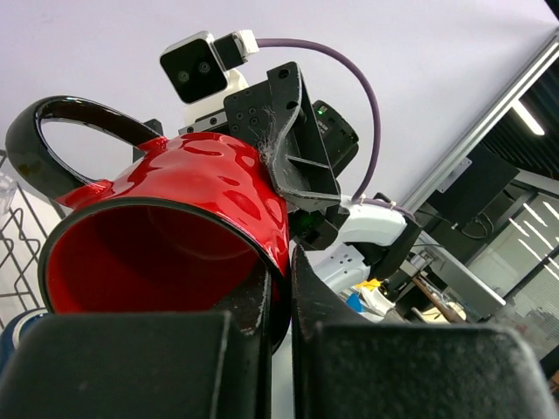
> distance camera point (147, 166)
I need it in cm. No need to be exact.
13
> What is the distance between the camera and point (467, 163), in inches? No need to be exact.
37
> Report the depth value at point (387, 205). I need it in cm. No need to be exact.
52
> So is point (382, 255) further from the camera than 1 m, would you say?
No
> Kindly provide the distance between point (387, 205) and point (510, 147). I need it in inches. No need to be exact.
169
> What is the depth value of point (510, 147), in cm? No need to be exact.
396
